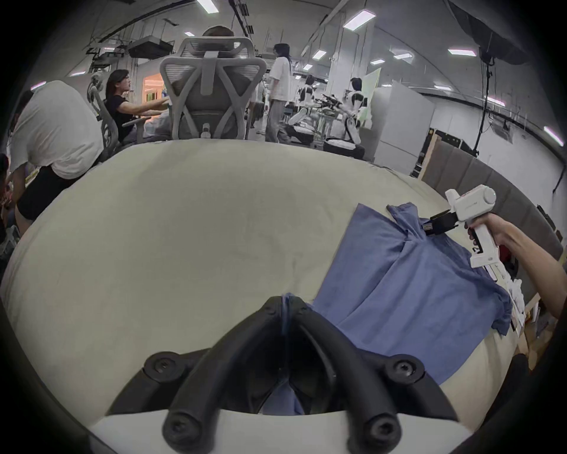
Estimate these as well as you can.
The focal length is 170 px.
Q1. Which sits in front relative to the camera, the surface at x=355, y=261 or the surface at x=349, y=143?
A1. The surface at x=355, y=261

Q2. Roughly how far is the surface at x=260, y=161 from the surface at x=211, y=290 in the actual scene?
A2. About 0.453 m

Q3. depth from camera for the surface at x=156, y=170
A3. About 0.384 m

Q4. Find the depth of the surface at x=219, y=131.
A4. About 0.776 m

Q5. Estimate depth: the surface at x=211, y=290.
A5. About 0.164 m

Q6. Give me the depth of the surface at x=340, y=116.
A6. About 2.671 m

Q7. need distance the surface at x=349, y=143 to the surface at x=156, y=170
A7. About 2.827 m

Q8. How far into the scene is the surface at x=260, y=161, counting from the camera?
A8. About 0.517 m

